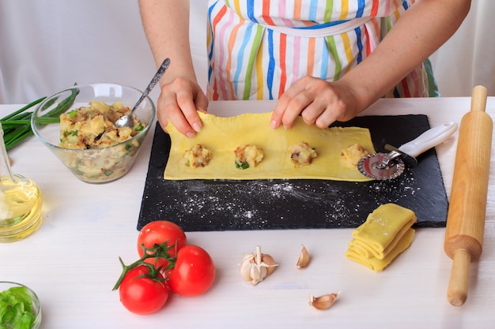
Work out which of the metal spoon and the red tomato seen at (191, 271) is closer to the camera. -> the red tomato
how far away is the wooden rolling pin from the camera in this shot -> 4.1 feet
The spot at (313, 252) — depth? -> 4.2 feet
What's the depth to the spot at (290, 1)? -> 5.0 feet
